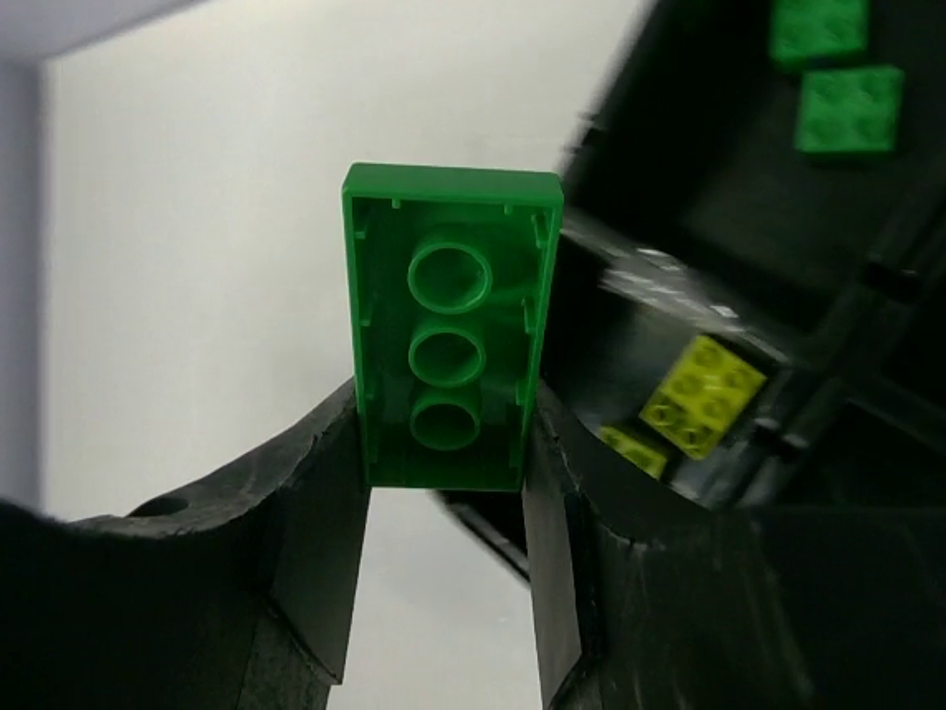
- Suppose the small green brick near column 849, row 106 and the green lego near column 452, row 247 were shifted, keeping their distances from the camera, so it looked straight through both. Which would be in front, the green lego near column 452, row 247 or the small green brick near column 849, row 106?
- The green lego
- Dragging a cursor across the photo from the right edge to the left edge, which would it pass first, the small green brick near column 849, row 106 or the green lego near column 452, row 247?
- The small green brick
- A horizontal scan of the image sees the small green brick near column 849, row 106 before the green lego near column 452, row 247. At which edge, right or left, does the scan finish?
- Left
